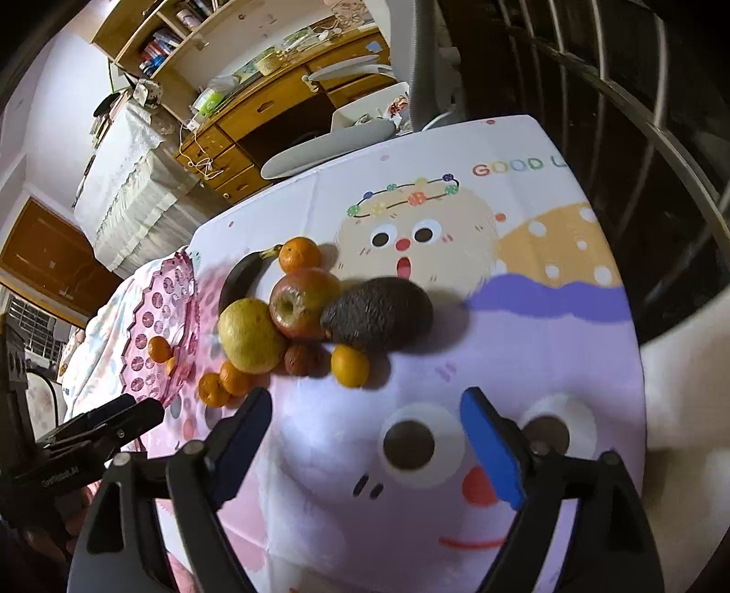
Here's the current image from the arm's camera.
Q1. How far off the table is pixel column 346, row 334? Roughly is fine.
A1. 46 mm.

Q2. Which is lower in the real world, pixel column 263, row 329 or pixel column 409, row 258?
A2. Pixel column 409, row 258.

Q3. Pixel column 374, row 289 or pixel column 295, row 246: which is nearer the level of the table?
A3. Pixel column 295, row 246.

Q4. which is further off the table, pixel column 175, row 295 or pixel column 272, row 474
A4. Pixel column 175, row 295.

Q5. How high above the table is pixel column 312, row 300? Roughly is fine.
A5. 51 mm.

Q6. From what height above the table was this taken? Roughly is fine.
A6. 211 mm.

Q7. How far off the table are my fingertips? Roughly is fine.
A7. 90 mm.

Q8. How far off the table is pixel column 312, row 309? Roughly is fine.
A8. 48 mm.

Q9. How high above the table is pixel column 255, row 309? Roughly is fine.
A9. 56 mm.

